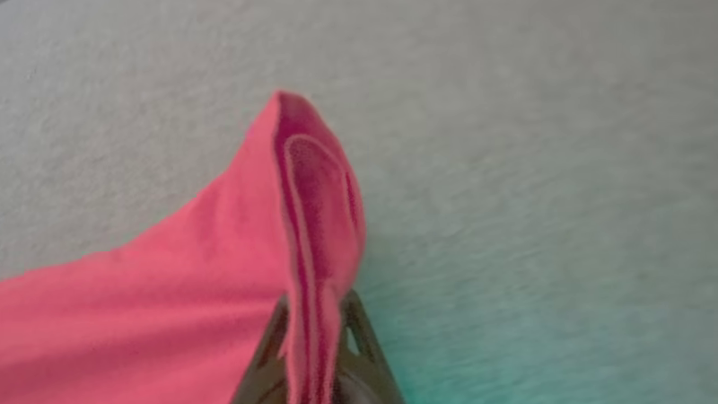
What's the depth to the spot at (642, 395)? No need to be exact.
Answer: 10 centimeters
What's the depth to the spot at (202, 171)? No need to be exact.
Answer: 15 centimeters
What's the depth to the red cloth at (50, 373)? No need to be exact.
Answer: 11 centimeters
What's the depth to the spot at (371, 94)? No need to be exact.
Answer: 16 centimeters
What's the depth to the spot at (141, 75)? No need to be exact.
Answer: 19 centimeters
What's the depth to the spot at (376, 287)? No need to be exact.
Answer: 12 centimeters
